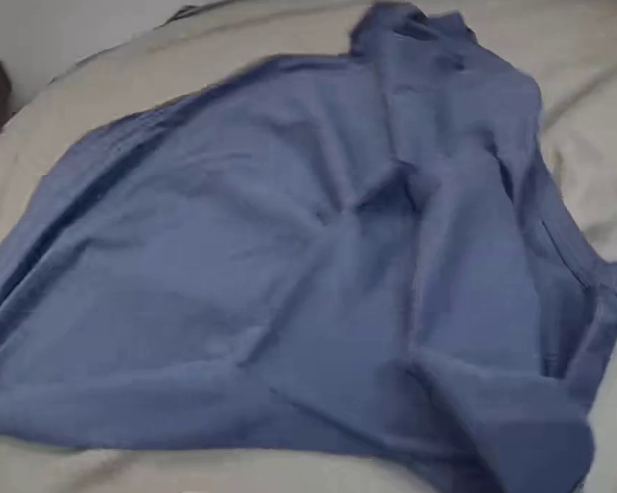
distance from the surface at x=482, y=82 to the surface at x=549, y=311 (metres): 0.271
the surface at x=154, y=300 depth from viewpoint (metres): 0.274
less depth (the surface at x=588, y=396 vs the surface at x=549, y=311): surface at x=588, y=396
